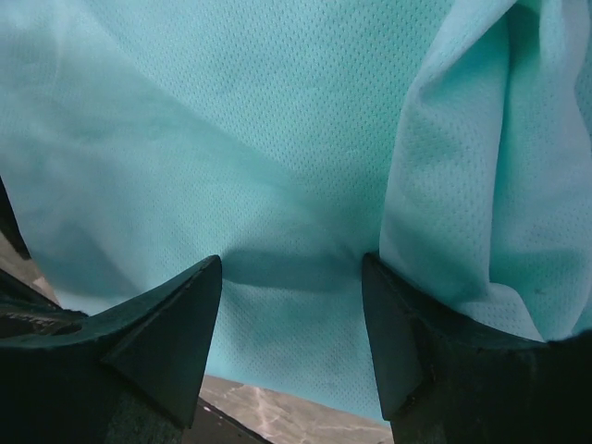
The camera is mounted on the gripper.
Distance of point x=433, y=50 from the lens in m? 0.094 metres
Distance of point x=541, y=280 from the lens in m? 0.112 metres
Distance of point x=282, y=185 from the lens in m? 0.135 metres
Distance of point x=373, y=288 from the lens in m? 0.123 metres
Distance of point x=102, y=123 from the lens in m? 0.155 metres
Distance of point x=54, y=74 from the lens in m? 0.153 metres
